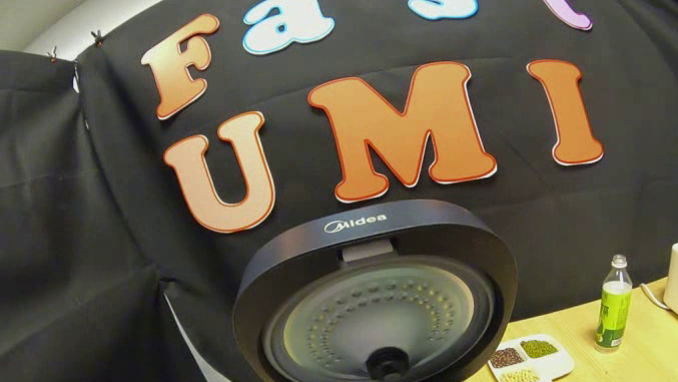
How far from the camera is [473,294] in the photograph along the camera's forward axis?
23.1 cm

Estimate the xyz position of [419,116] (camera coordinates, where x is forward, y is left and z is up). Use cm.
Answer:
(67.3, -17.3, 19.0)

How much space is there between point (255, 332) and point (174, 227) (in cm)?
81.5

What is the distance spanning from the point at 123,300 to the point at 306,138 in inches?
28.20

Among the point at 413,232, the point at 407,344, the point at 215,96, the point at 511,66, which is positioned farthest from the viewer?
the point at 215,96

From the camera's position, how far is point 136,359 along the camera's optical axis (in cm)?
64.8

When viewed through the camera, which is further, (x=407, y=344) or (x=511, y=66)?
(x=511, y=66)

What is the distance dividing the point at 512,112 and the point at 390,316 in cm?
61.4

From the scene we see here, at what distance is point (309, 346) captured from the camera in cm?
24.6

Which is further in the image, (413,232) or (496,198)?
(496,198)

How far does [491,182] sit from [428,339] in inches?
19.56

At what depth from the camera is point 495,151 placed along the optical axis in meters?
0.645

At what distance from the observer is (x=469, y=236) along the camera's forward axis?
18.8cm

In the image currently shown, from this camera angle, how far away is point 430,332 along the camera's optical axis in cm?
25.6

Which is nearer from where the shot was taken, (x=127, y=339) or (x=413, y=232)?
(x=413, y=232)

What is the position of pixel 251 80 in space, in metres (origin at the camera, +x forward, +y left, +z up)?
(0.764, 0.214, 0.333)

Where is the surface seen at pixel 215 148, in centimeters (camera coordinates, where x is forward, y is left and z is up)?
(80.5, 32.2, 13.9)

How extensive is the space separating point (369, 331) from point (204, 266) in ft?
2.667

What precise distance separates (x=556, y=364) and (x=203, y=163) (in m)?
0.982

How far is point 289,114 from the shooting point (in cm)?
74.6

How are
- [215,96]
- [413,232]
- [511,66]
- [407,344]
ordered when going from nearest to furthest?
[413,232]
[407,344]
[511,66]
[215,96]

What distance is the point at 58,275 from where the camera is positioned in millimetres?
530

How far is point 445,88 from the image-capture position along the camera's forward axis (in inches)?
25.85
